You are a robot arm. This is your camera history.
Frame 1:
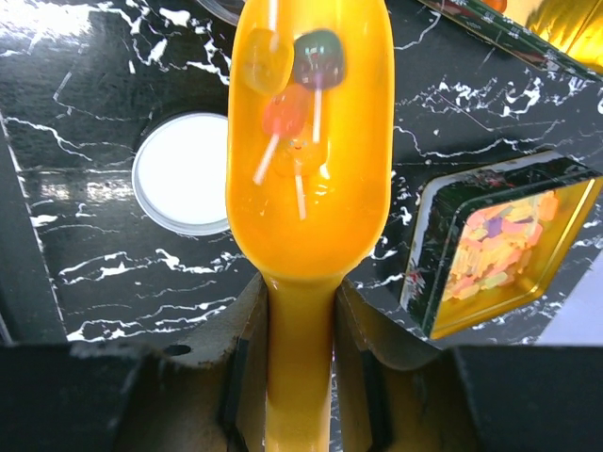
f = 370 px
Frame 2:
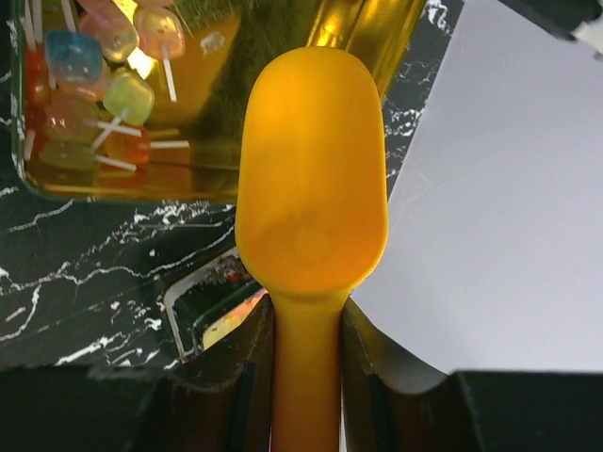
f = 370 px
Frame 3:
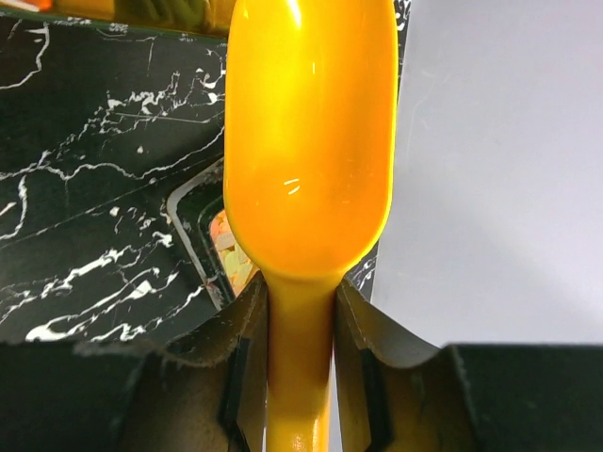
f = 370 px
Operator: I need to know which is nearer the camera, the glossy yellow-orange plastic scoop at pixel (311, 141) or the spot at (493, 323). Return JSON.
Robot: {"value": "glossy yellow-orange plastic scoop at pixel (311, 141)"}
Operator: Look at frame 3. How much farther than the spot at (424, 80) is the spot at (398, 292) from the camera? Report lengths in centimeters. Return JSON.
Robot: {"value_cm": 23.8}
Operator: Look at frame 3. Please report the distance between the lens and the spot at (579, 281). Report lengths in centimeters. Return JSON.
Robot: {"value_cm": 50.9}
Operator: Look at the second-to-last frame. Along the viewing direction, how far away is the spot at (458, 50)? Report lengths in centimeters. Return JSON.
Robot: {"value_cm": 46.7}
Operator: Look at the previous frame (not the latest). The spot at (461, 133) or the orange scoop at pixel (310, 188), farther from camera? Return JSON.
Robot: {"value": "spot at (461, 133)"}
